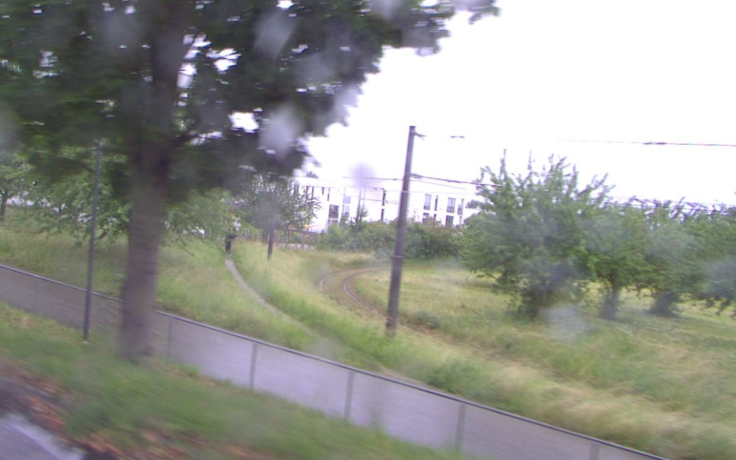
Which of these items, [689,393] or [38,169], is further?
[689,393]

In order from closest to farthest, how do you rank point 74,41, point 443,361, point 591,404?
point 74,41 → point 591,404 → point 443,361

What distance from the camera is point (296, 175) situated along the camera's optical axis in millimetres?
6765

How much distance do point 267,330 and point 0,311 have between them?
6703mm

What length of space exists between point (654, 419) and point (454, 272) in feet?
145

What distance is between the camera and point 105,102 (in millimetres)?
4879

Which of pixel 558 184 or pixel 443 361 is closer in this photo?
pixel 443 361

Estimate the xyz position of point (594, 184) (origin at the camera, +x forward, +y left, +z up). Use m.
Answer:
(25.96, -9.04, 1.75)

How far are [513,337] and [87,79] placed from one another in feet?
67.2

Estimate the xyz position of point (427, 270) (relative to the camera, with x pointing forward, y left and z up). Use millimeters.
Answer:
(56656, -5264, -3564)

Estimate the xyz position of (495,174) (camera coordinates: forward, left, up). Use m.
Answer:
(25.85, -5.16, 2.20)

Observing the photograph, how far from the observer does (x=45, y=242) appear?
861 inches

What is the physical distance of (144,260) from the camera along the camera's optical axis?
633cm

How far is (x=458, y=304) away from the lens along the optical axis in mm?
32213

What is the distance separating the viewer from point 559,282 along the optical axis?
2626 cm

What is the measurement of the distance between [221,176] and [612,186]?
23142mm

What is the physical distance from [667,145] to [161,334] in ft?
43.4

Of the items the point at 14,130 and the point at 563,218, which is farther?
the point at 563,218

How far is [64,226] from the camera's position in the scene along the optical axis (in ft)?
62.6

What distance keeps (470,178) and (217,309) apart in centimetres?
901

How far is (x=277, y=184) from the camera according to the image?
21.6 ft

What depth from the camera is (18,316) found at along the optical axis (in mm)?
13483

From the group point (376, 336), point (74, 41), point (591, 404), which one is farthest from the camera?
point (376, 336)
